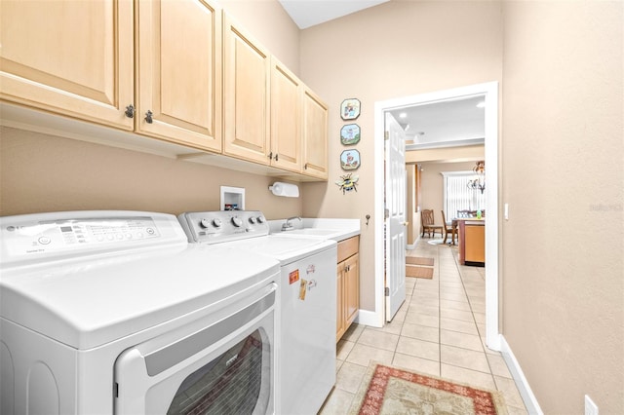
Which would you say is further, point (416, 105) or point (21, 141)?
point (416, 105)

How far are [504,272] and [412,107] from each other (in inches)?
61.1

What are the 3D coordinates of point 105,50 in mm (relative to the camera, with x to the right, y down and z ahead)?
(-704, -537, 899)

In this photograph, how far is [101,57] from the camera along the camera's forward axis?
2.92 feet

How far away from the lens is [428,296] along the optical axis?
3299mm

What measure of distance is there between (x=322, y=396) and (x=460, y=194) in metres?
10.1

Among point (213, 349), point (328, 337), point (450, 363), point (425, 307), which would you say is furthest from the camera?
point (425, 307)

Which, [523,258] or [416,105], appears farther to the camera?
[416,105]

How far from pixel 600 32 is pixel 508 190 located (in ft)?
3.99

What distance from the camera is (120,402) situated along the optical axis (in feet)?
1.63

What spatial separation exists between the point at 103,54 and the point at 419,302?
339 centimetres

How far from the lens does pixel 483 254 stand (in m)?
4.92

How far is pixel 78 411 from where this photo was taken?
0.46m

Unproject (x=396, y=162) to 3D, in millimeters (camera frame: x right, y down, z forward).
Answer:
(929, -499, 2900)

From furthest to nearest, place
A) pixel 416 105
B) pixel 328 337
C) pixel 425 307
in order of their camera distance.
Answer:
pixel 425 307
pixel 416 105
pixel 328 337

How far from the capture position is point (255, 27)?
215 cm

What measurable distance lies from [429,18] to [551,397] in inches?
108

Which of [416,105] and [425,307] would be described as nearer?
[416,105]

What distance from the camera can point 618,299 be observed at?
751 millimetres

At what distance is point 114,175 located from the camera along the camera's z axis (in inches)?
47.5

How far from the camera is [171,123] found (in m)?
1.13

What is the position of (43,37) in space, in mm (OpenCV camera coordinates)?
(-778, -493, 763)

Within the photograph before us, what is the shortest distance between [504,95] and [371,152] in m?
1.07
